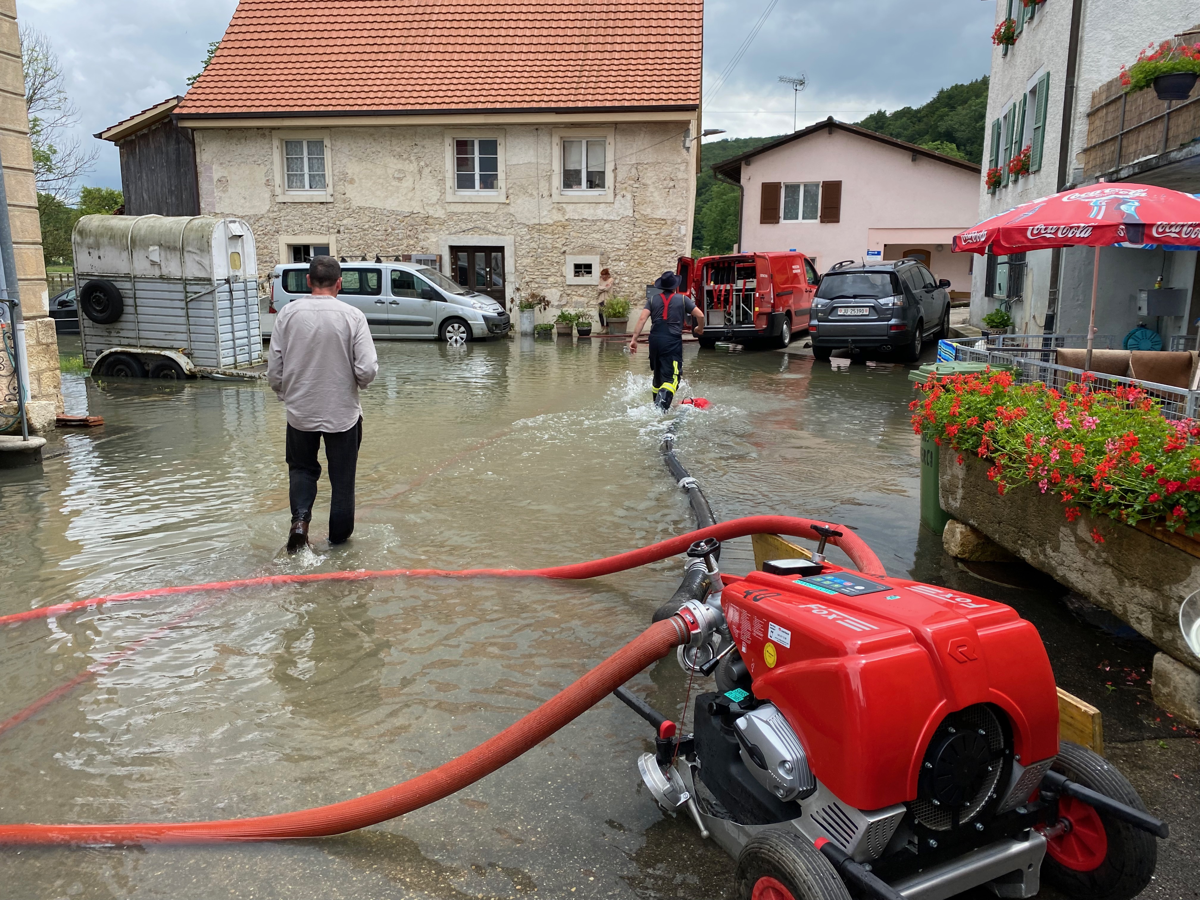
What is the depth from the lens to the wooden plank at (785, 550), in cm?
480.1
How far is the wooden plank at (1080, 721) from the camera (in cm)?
295.7
